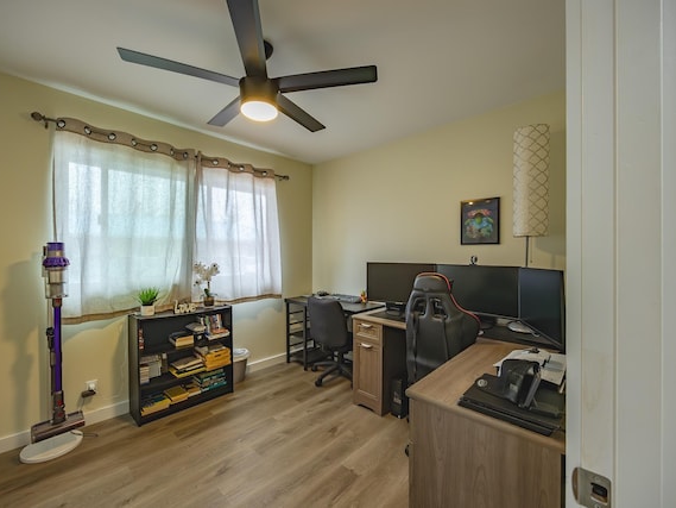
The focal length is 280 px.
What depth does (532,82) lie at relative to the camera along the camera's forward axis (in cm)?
209

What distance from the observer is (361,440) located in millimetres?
2115

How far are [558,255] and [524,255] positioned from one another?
0.73 feet

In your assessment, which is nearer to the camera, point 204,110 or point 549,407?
point 549,407

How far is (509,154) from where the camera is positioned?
2.42 metres

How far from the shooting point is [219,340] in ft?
9.36

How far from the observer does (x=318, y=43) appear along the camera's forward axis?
168 centimetres

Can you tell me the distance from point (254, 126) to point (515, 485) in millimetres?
3034

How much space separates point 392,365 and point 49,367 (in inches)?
106

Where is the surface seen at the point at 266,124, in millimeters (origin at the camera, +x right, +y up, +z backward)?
(-681, 1229, -2685)

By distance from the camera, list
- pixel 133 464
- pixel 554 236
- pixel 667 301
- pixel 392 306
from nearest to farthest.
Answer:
1. pixel 667 301
2. pixel 133 464
3. pixel 554 236
4. pixel 392 306

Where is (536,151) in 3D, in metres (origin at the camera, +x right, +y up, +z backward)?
(1.38, 0.71, -2.03)

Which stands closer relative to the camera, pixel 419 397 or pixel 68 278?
pixel 419 397

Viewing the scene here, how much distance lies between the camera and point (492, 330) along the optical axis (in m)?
2.23

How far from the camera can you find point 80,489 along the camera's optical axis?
1640mm

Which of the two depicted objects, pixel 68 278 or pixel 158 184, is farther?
pixel 158 184

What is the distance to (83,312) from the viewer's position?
2.18 meters

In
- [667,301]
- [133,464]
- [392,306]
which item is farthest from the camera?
[392,306]

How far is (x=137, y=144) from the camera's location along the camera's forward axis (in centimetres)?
242

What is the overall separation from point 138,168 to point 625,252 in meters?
3.05

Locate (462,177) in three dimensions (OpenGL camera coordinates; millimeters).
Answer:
(1157, 709, -2684)

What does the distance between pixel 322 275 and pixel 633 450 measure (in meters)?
3.56

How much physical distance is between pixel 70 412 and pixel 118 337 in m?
0.59
